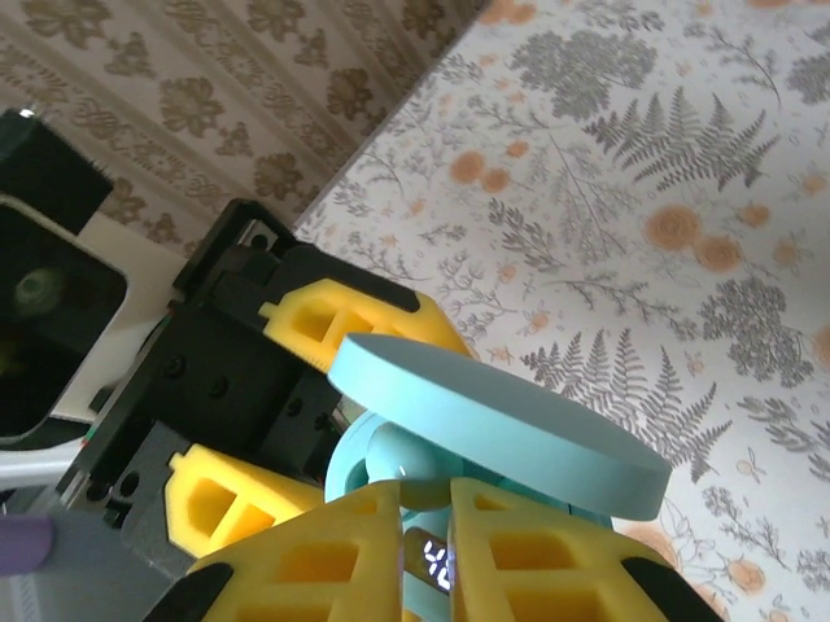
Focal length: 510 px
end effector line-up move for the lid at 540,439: 1.8 cm right; 1.9 cm up.
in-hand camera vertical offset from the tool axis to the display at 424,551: 1.7 cm down.
